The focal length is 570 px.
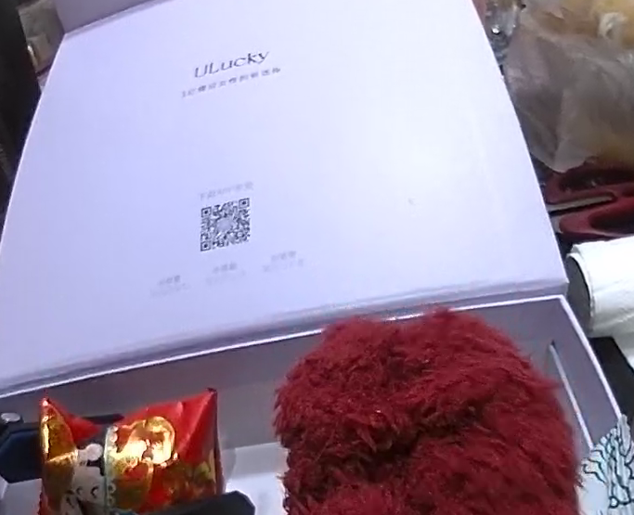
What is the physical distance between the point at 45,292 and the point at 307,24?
0.161 m

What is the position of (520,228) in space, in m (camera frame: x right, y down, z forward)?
(0.066, -0.011, 0.182)

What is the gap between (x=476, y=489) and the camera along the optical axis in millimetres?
70

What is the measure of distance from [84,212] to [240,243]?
0.076 m

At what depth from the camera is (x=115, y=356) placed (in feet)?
0.620

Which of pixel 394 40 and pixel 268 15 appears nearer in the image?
pixel 394 40

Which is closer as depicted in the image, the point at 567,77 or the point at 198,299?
the point at 198,299

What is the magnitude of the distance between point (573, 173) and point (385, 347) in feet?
0.867

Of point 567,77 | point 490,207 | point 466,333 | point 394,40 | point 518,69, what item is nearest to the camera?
point 466,333

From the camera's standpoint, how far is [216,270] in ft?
0.642

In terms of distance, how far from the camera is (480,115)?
0.208m

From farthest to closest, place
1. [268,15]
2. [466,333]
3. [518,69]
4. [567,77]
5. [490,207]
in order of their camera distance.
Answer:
1. [518,69]
2. [567,77]
3. [268,15]
4. [490,207]
5. [466,333]

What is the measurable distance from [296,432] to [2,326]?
0.174 metres

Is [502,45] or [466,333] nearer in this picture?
[466,333]

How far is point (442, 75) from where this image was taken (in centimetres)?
22.1

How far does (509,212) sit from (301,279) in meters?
0.073

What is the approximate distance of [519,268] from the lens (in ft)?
0.575

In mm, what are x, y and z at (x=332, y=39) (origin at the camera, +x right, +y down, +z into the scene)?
(4, -98, 244)

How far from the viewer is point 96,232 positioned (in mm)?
217

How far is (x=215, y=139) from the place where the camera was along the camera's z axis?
226 mm

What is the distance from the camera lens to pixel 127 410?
0.197 meters

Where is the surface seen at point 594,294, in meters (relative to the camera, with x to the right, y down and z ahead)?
(0.110, 0.011, 0.209)

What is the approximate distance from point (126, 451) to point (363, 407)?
0.298 feet
